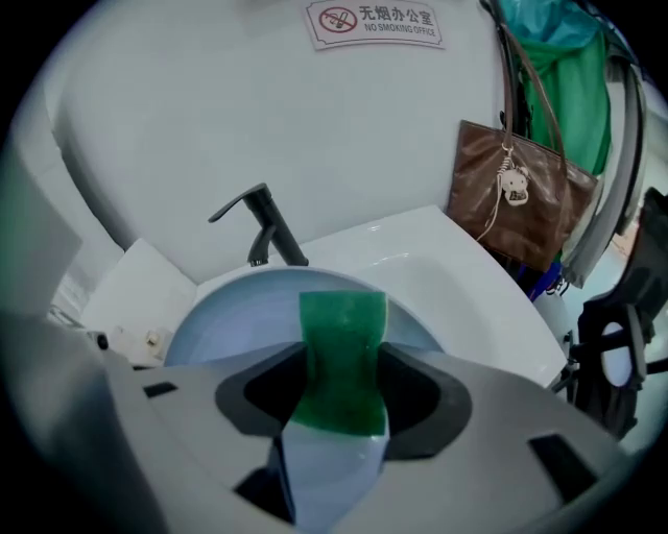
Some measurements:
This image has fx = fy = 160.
Please tell me the depth of the scrubber seen at (343,356) as seen from the camera. Report lengths in centimeters.
9.4 centimetres.

Compare the depth of the spot at pixel (243,145) and the spot at pixel (458,234). Which is farther?
The spot at pixel (458,234).

Compute the depth of the spot at pixel (265,179) in camera coordinates. Report lengths in centimeters.
28.4 centimetres.

Need the closer of the spot at pixel (401,269) and the spot at pixel (290,214) to the camera.
The spot at pixel (401,269).

Roughly how much farther back than the spot at pixel (438,313) is the spot at pixel (349,233)? Report lengths in centimeters.
13.1 centimetres.

How far is the spot at pixel (243,145) located from the scrubber seen at (343,356)? Report lengths in centimeters.
36.7 centimetres.

how far is the spot at pixel (290,214) from the spot at pixel (458,234) in real life
Report lengths in centimeters.
37.1 centimetres.

How distant is the spot at pixel (438,313) from the spot at pixel (401,269)? Report lengths in centimeters.
10.2 centimetres.

